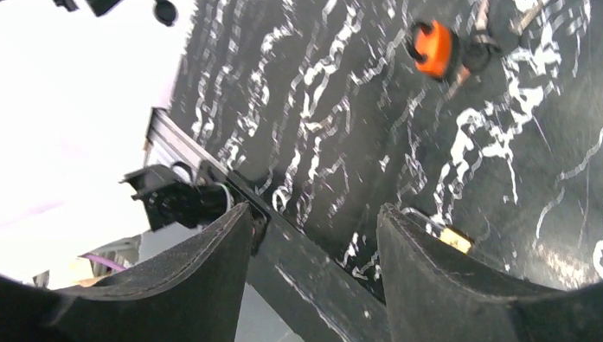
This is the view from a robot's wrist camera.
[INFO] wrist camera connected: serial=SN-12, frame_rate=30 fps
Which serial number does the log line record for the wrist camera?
The log line records the serial number SN-12.
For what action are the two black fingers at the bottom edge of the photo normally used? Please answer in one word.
Gripping
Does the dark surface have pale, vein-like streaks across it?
Yes, it does.
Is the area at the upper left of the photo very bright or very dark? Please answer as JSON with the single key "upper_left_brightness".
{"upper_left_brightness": "very bright"}
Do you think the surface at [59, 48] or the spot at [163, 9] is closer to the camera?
spot at [163, 9]
